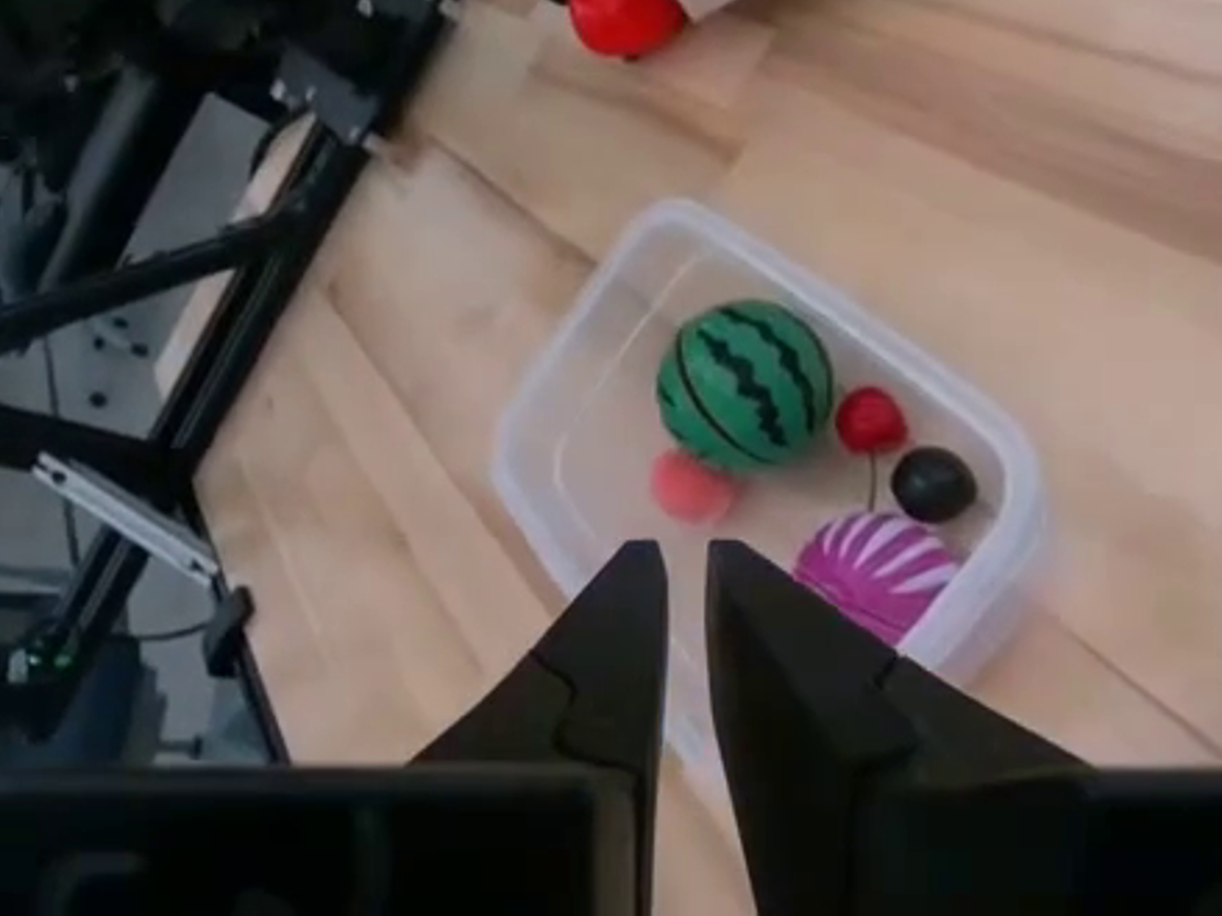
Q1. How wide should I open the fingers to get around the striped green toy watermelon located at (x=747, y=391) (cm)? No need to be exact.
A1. 6

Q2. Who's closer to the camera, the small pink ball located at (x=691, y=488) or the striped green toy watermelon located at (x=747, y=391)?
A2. striped green toy watermelon

